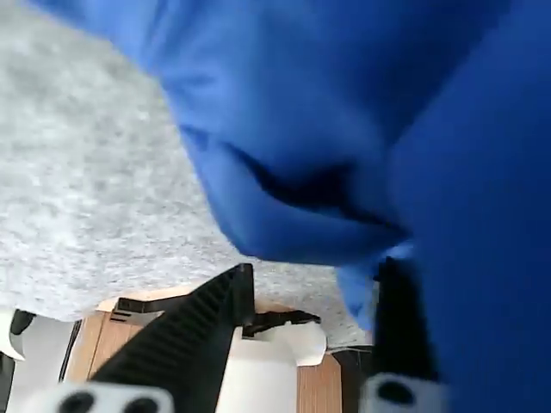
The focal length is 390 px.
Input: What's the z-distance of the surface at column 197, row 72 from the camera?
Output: I'd estimate 7.3 cm.
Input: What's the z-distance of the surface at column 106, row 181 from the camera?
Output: I'd estimate 10.9 cm.
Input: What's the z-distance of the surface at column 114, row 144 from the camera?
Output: I'd estimate 9.5 cm.
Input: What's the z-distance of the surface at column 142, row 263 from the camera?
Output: I'd estimate 16.3 cm.
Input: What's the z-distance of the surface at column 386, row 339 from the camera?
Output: I'd estimate 8.4 cm.
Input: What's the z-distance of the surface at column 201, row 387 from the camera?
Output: I'd estimate 8.7 cm.
